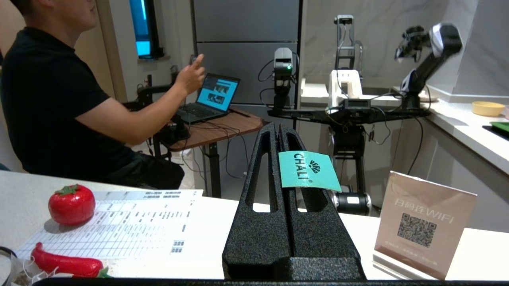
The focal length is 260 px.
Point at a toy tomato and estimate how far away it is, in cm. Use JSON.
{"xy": [71, 205], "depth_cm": 48.4}
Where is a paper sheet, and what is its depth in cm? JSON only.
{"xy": [138, 223], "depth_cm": 51.1}
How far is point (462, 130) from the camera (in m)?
0.989
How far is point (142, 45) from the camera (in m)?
3.278
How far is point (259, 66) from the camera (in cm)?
156.7
